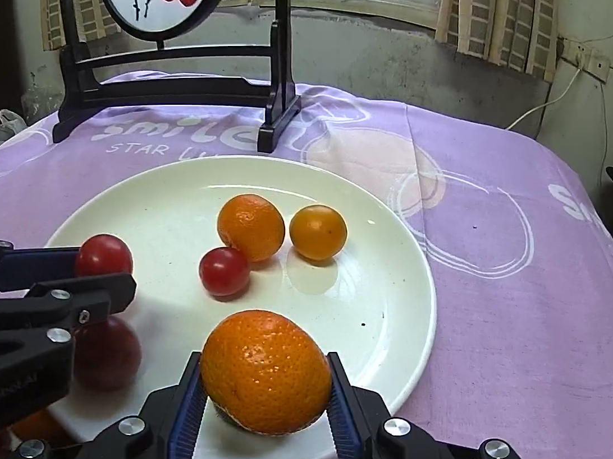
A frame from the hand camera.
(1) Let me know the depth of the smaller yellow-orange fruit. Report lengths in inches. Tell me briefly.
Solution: Around 8.7 in.
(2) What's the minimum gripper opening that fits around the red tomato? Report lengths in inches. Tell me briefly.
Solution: 1.2 in
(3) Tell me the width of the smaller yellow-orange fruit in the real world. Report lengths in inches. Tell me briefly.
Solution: roughly 1.5 in
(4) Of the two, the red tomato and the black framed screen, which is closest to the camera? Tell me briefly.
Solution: The red tomato is nearer the lens.
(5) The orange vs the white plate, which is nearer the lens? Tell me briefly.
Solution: the orange
